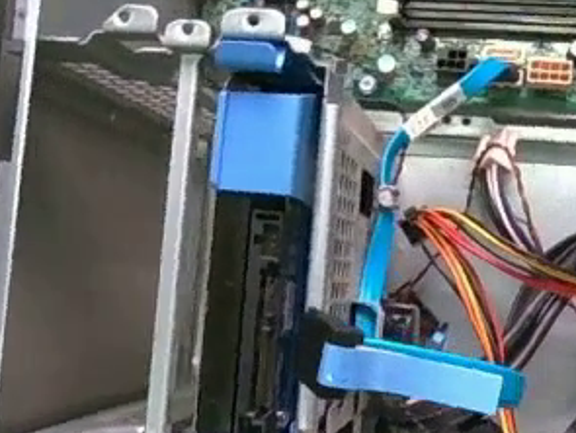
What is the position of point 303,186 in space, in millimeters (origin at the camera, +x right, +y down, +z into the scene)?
(5, -8, 209)

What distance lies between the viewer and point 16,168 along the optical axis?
0.693 ft

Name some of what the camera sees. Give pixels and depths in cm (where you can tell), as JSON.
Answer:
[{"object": "blue data cable", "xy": [387, 199]}, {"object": "disk", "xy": [256, 326], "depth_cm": 20.6}]

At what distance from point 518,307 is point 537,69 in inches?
4.09

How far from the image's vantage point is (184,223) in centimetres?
21.3

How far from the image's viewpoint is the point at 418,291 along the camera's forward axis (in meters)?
0.339

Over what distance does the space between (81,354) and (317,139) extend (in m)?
0.126

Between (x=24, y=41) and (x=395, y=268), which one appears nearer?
(x=24, y=41)

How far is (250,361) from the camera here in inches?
8.07

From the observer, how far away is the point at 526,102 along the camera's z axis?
32.5 centimetres

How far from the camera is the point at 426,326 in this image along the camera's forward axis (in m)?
0.331

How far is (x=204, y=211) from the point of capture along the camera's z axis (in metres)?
0.216

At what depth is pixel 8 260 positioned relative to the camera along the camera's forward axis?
210 mm

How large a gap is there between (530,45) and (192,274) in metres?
0.191

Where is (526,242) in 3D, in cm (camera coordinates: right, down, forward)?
(9.4, 1.0, 29.6)

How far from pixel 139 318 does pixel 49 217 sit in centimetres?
8.3

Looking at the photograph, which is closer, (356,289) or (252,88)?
(252,88)
